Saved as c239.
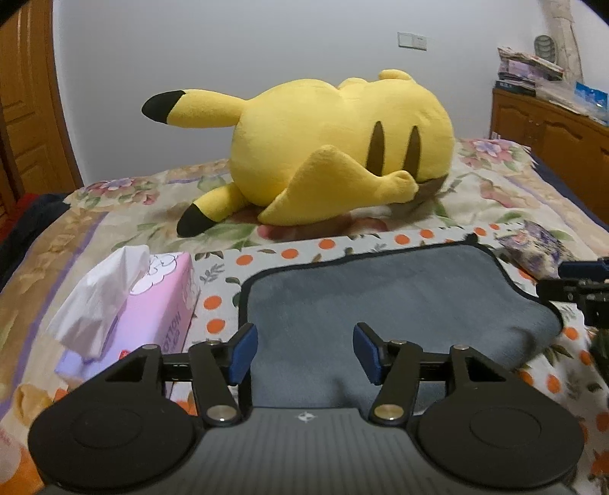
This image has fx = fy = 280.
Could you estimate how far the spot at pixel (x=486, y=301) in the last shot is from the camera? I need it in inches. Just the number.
9.8
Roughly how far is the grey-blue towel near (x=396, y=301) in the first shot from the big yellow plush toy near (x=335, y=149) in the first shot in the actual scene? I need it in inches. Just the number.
7.3
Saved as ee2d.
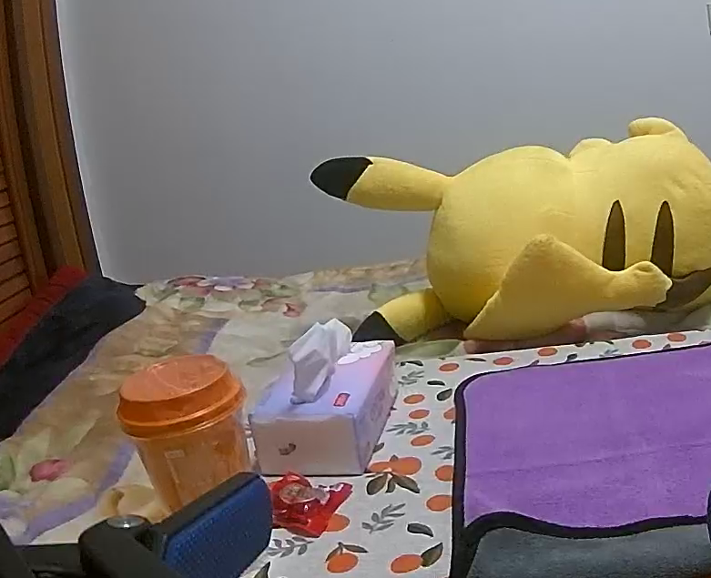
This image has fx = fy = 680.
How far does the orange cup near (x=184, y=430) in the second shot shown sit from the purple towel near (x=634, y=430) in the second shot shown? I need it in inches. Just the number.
13.8
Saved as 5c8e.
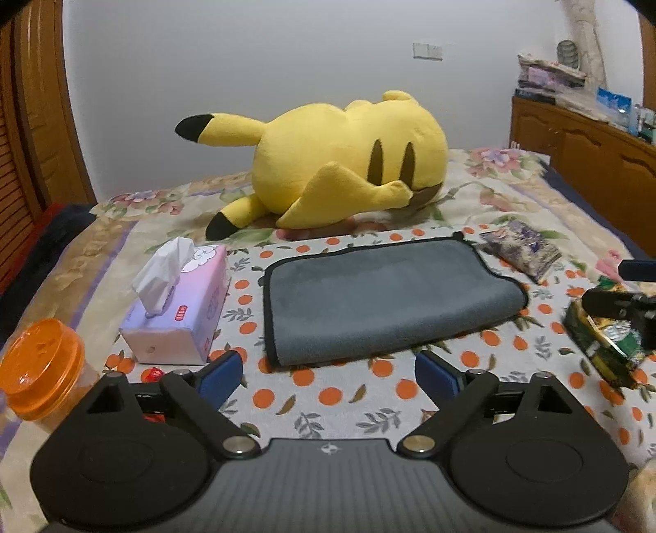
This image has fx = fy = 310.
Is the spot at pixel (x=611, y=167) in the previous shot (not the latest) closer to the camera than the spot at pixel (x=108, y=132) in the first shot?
yes
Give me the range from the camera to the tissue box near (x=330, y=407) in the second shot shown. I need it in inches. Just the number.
21.0
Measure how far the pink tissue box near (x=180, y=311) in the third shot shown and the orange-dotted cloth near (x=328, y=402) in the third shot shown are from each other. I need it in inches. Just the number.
6.7
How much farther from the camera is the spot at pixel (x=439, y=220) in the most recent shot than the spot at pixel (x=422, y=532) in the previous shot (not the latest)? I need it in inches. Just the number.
5.2
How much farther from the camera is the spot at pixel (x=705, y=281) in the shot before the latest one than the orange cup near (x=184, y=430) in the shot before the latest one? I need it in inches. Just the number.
14.2
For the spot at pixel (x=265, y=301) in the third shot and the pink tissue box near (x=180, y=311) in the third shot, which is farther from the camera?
spot at pixel (x=265, y=301) in the third shot
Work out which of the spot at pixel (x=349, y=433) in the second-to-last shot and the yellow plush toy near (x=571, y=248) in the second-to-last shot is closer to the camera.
spot at pixel (x=349, y=433) in the second-to-last shot
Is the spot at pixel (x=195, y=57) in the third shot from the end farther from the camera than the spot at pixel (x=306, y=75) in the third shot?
no
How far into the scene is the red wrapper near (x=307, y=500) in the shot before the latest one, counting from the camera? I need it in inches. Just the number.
19.0
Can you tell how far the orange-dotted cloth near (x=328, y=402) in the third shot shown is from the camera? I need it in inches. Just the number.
10.2
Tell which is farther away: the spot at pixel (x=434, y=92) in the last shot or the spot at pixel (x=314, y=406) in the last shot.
spot at pixel (x=434, y=92) in the last shot
